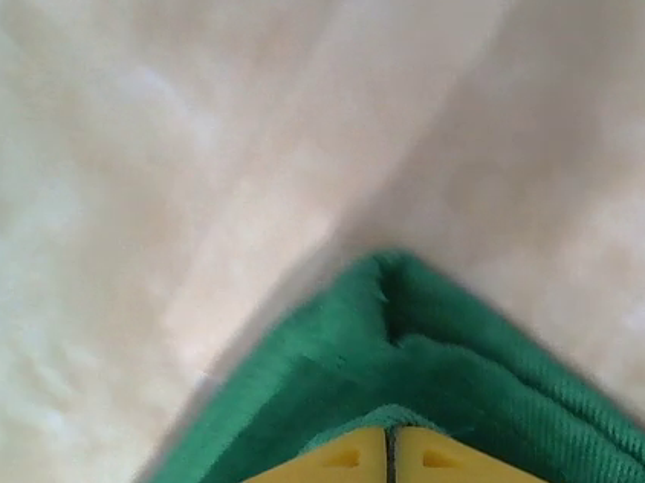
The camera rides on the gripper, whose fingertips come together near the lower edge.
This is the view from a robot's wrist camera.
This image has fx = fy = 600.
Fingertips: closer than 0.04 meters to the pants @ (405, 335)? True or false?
true
